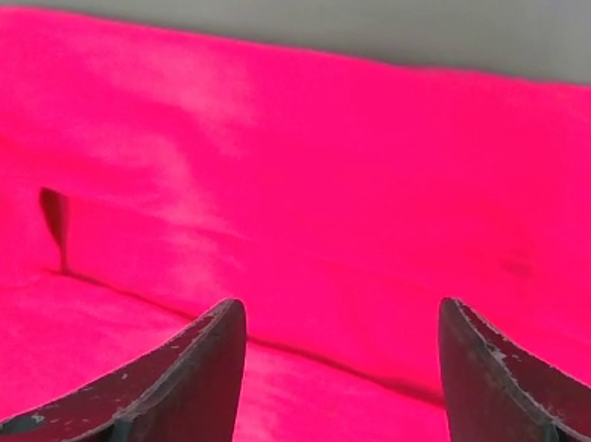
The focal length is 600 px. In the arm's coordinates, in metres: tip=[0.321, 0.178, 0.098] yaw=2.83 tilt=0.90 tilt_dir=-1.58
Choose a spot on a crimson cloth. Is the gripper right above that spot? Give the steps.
Crimson cloth: pixel (401, 196)
Going straight down, the gripper lands at: (416, 278)
Gap right in the picture ≈ -0.006 m
Gap up in the picture ≈ 0.031 m
Picture right, in the arm's axes = (cos(yaw), sin(yaw)) = (cos(2.83), sin(2.83)) = (-0.952, 0.307)
Picture up, in the arm's axes = (-sin(yaw), cos(yaw)) = (-0.307, -0.952)
Move = gap right × picture right + gap up × picture up = -0.006 × (-0.952, 0.307) + 0.031 × (-0.307, -0.952) = (-0.004, -0.031) m
New position = tip + move = (0.321, 0.178) + (-0.004, -0.031) = (0.317, 0.147) m
Distance to move = √((-0.004)² + (-0.031)²) = 0.031 m
Lined up (within 0.02 m)? 0.031 ≥ 0.02, so no
